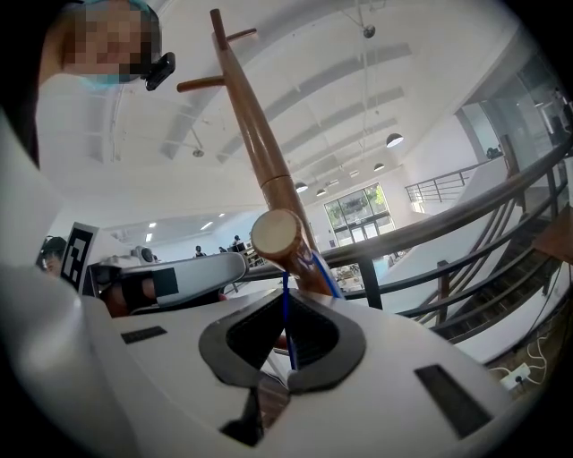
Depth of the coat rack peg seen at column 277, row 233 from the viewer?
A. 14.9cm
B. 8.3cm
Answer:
B. 8.3cm
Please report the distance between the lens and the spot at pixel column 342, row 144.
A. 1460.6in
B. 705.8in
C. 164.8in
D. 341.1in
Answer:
C. 164.8in
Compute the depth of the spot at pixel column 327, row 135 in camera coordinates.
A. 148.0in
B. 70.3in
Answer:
A. 148.0in
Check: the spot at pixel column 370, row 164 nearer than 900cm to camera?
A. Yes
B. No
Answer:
A. Yes
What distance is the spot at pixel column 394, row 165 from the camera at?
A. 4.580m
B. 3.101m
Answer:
A. 4.580m
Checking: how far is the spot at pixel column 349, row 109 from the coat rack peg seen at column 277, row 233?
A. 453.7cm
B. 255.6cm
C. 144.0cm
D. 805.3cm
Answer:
A. 453.7cm
